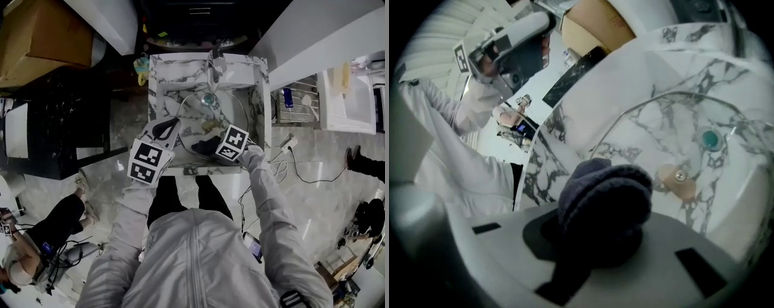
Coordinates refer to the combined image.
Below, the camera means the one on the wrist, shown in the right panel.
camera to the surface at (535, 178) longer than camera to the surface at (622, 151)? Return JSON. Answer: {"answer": false}
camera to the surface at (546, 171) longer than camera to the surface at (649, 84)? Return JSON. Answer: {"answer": false}
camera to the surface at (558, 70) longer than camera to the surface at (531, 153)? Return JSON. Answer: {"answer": true}
